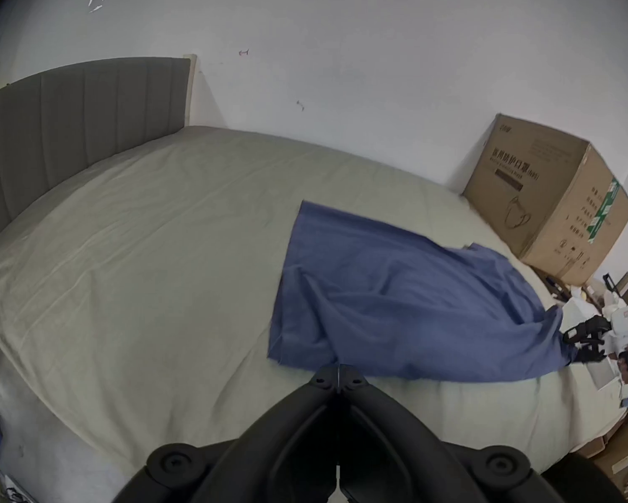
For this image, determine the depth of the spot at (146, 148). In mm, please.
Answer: 678
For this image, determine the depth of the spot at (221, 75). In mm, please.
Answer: 914
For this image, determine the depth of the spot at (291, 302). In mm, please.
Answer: 290
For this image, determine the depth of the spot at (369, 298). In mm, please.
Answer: 314
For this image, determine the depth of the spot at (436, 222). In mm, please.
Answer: 624
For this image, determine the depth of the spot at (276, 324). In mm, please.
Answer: 261
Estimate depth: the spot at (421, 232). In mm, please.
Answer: 543
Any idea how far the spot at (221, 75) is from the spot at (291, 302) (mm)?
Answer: 1200
